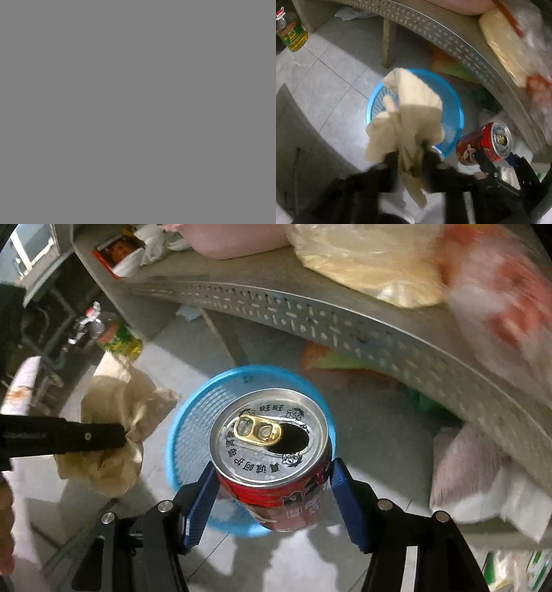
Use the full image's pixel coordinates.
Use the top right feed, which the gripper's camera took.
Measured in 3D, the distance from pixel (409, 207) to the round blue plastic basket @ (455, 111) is 479 millimeters.
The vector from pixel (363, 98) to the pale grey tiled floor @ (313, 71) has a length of 335 millimeters.
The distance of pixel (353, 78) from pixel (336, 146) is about 305 millimeters.
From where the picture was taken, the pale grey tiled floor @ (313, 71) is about 430 millimeters away.
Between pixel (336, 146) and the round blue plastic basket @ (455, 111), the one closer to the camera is the round blue plastic basket @ (455, 111).
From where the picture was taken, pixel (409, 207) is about 432 millimeters away.
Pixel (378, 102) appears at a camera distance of 296 millimeters.
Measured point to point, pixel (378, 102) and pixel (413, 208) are 503 millimeters apart.
